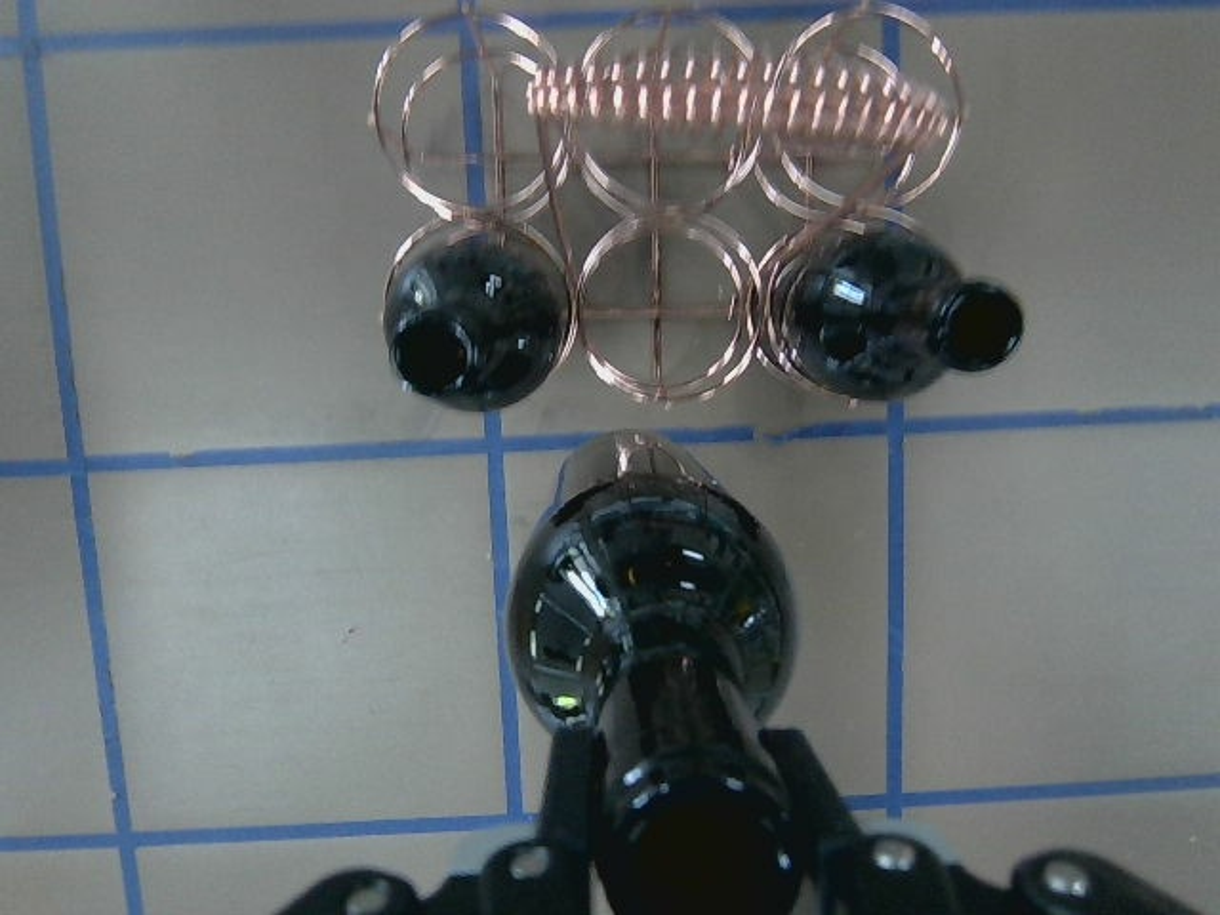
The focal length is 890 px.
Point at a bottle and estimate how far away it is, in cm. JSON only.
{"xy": [874, 313], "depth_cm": 33.6}
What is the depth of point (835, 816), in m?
0.124
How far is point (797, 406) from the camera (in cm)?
52.4
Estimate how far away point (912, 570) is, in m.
0.540
